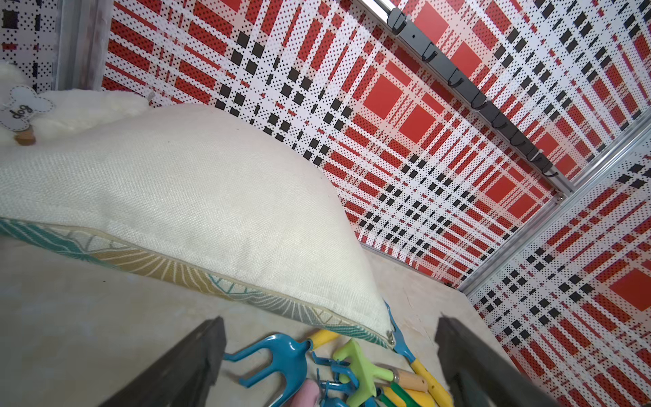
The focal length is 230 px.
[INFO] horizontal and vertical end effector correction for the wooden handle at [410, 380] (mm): right: 130, down: 315
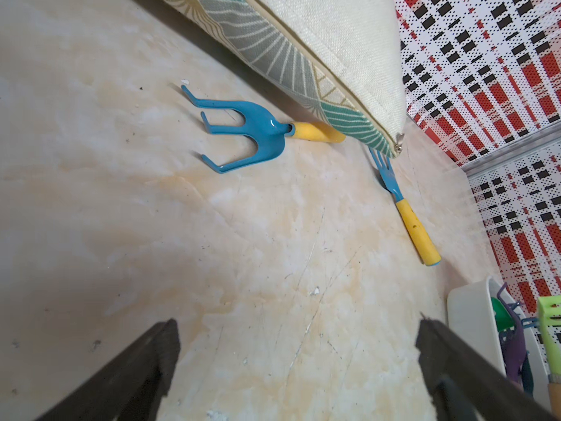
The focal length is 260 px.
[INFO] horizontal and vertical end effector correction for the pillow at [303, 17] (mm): right: 6, up: 107
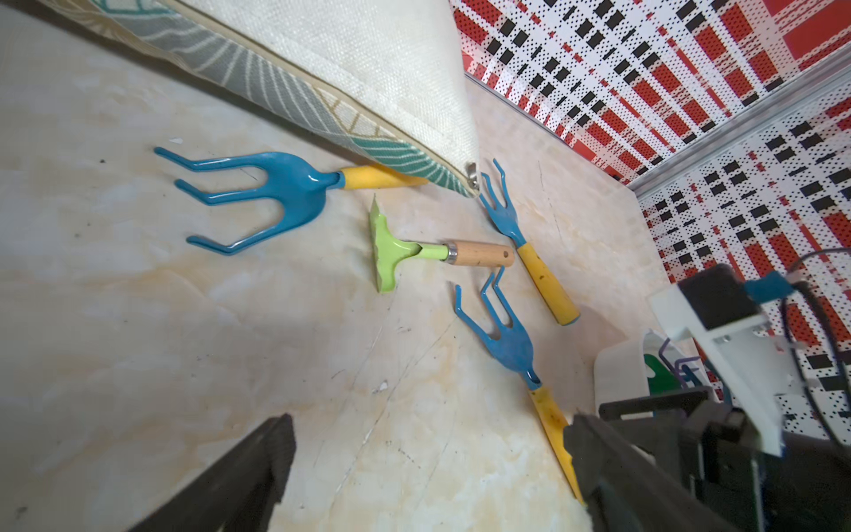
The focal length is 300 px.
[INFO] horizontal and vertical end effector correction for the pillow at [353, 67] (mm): left: 44, up: 104
